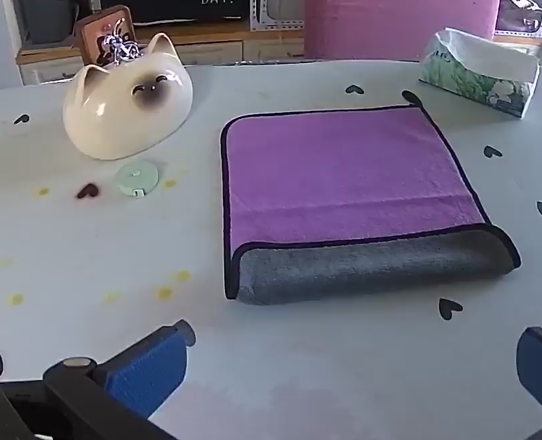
Compute the depth of the towel at x=352, y=195 in camera coordinates. Use centimetres. A rough figure will do. Reply in plain English.
I'd say 56 centimeters.
Compute the depth of the worktop at x=18, y=262 in camera coordinates. Use centimetres. A rough figure will do. Reply in plain English.
I'd say 49 centimeters.
Compute the depth of the tissue pack at x=480, y=70 in camera coordinates. Use centimetres. A rough figure will do. Reply in plain English.
I'd say 66 centimeters.
Compute the depth of point x=410, y=54 in camera coordinates. Use centimetres. A rough figure will do. Reply in plain English.
I'd say 176 centimeters.
Compute the depth of point x=392, y=189 in camera coordinates. Use centimetres. A rough figure will do. Reply in plain English.
I'd say 57 centimeters.
Compute the depth of the cat-shaped ceramic dish at x=125, y=107 in camera coordinates. Use centimetres. A rough figure will do. Reply in plain English.
I'd say 57 centimeters.
Is point x=514, y=416 nearer to the camera than point x=320, y=27, or the other way round? Reply in plain English.
The closer one is point x=514, y=416.
